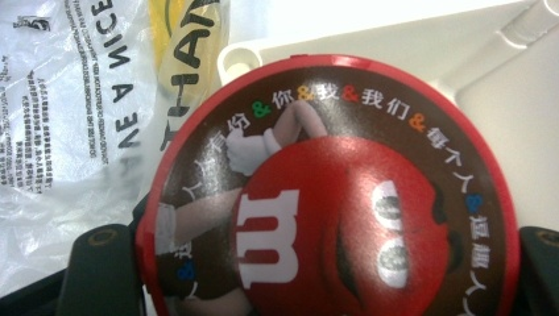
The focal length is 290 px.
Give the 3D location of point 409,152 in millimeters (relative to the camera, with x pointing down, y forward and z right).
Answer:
(-1, 63, 29)

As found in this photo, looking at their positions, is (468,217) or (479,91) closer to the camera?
(468,217)

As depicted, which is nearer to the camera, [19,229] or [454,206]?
[454,206]

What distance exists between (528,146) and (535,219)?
50 mm

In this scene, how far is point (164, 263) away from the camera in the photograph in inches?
2.42

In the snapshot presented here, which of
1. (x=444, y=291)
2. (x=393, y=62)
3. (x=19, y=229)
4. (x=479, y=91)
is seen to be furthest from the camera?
(x=479, y=91)

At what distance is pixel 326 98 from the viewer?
6.5 cm

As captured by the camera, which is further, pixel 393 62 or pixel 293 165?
pixel 393 62

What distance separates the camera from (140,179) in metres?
0.177

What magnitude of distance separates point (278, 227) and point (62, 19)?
0.734 feet

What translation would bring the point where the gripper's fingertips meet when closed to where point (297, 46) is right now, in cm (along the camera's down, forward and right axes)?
(-5.7, 1.7, -0.1)

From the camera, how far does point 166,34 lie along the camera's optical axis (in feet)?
0.634

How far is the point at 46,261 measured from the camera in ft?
0.457

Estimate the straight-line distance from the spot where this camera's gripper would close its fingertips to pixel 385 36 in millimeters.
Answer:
86

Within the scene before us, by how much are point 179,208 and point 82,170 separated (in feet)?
0.507

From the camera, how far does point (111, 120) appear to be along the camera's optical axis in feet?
0.618

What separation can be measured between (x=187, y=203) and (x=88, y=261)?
0.025 m

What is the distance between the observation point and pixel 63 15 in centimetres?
19.3

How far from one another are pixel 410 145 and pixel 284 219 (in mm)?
32

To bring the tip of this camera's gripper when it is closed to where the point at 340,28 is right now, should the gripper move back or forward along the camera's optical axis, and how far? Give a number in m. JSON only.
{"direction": "forward", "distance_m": 0.019}

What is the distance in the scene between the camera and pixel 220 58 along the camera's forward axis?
0.121m

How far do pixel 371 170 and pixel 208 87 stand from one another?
115 millimetres

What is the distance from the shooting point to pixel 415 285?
60 millimetres

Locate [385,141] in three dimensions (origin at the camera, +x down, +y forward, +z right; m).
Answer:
(-0.004, 0.064, 0.024)

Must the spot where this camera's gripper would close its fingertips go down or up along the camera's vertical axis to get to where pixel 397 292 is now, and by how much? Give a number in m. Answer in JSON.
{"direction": "down", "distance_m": 0.022}

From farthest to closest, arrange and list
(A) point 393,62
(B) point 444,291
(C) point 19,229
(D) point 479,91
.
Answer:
(D) point 479,91, (A) point 393,62, (C) point 19,229, (B) point 444,291

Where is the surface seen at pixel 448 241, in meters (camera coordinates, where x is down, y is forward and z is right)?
(0.018, 0.061, 0.036)
